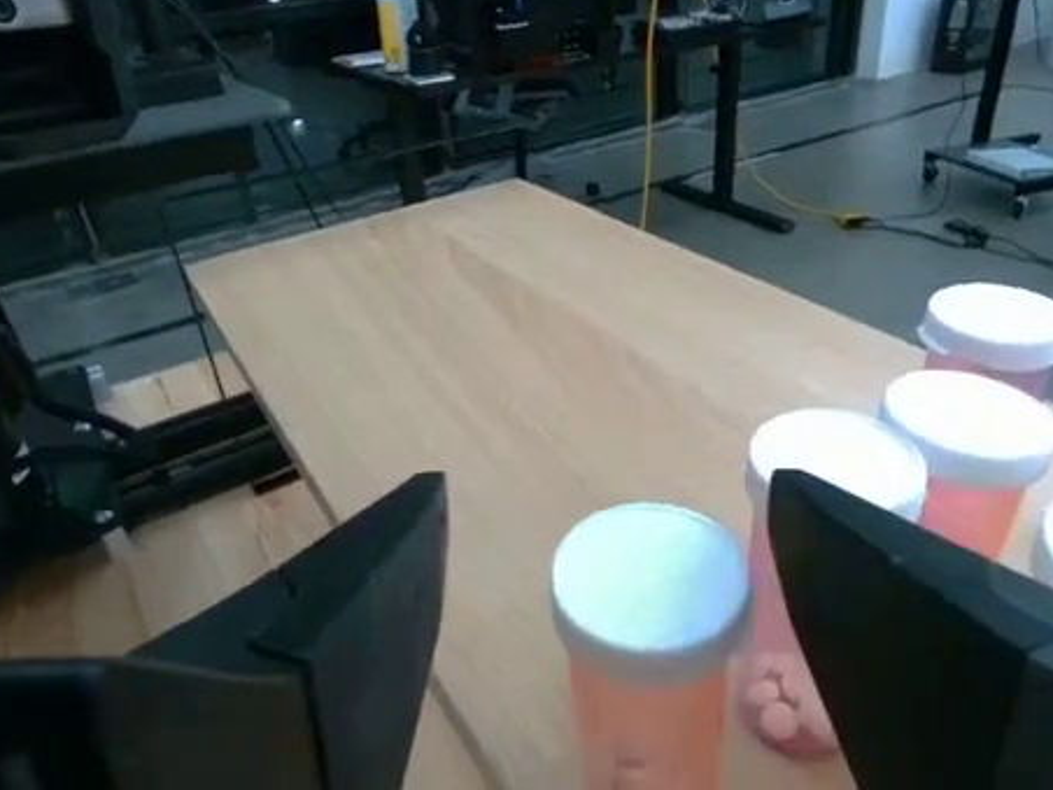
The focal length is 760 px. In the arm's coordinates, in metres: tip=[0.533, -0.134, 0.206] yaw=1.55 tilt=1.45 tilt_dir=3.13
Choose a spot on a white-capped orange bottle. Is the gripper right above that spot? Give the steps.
White-capped orange bottle: at (648, 630)
Where the gripper would land: (621, 509)
Error right in the image ≈ 0.001 m
Error up in the image ≈ -0.020 m
Image right, in the arm's axes = (cos(yaw), sin(yaw)) = (cos(1.55), sin(1.55)) = (0.021, 1.000)
Image up, in the arm's axes = (-sin(yaw), cos(yaw)) = (-1.000, 0.021)
Move = error right × image right + error up × image up = 0.001 × (0.021, 1.000) + (-0.020) × (-1.000, 0.021) = (0.020, 0.001) m
Target = tip + move = (0.533, -0.134) + (0.020, 0.001) = (0.553, -0.133) m
Distance to move = √(0.020² + 0.001²) = 0.02002 m
Lined up (within 0.02 m)? 0.02002 ≥ 0.02, so no
